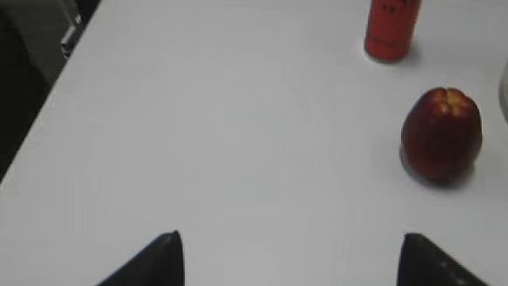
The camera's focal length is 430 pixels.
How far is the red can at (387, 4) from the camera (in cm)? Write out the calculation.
Actual span ≈ 5.5 cm
Endpoints: (370, 2), (419, 10)
Span in pixels = √((419 − 370)² + (10 − 2)²) = 50 px
Depth = focal length × actual span ÷ span in pixels = 430 × 5.5 ÷ 50 = 47.3 cm
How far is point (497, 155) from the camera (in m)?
0.450
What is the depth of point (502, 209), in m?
0.410
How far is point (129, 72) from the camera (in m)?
0.529
